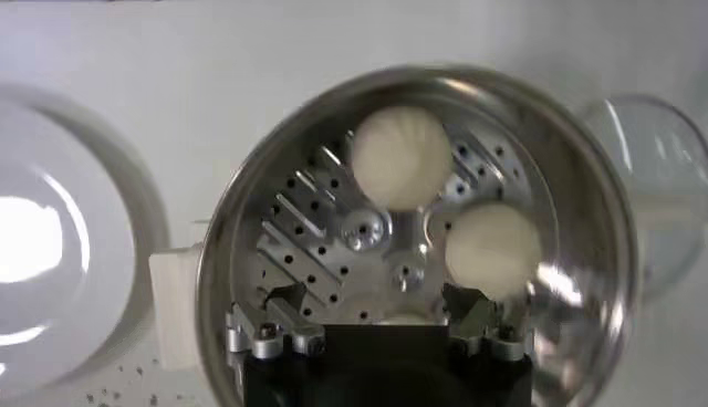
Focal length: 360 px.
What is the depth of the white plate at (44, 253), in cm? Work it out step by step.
Real span ≈ 26.9 cm
Opposite edges: (67, 132), (67, 372)
Apparent span = 372 - 132 = 240 px
Depth = focal length × real span / apparent span = 360 × 26.9 / 240 = 40.4 cm
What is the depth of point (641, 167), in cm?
49.3
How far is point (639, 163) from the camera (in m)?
0.491
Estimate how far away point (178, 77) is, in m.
0.389
